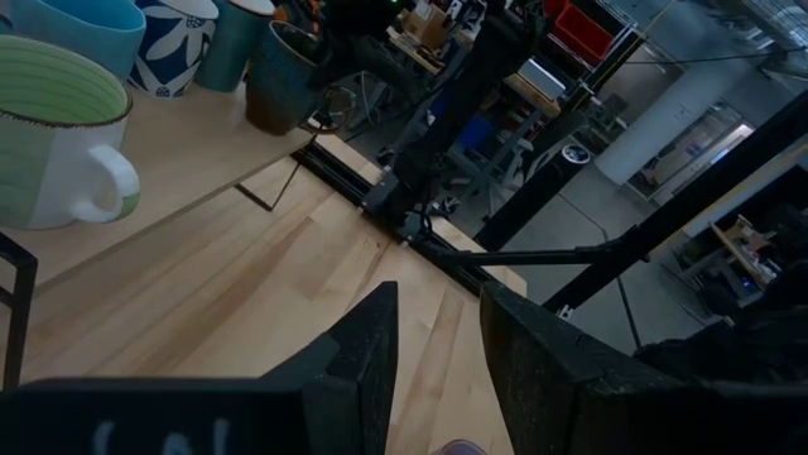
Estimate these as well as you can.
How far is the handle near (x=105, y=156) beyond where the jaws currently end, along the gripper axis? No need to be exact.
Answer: Still 15cm.
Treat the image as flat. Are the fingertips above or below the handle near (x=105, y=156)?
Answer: In the image, the fingertips are below the handle near (x=105, y=156).
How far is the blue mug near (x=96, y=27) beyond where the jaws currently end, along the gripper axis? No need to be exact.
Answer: Still 25cm.
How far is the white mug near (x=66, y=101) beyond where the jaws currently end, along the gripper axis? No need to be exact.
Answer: Still 19cm.
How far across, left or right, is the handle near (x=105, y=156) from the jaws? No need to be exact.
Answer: My estimate is 19cm left.
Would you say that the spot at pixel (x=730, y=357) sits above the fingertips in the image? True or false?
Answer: False.
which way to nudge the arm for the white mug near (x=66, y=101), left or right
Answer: Left, no doubt.
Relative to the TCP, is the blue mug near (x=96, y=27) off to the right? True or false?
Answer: false
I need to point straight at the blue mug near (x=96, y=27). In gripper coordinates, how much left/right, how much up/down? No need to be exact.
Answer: Go 25cm left and 10cm up.
